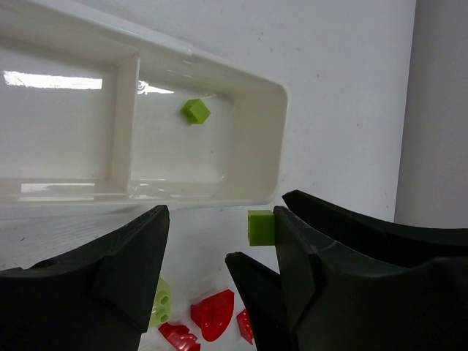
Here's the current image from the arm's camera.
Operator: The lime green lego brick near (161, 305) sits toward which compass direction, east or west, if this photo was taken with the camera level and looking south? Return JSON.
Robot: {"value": "east"}
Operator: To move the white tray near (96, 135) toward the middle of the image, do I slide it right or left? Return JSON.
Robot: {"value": "right"}
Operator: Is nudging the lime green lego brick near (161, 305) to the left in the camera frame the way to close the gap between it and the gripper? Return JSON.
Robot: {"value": "no"}
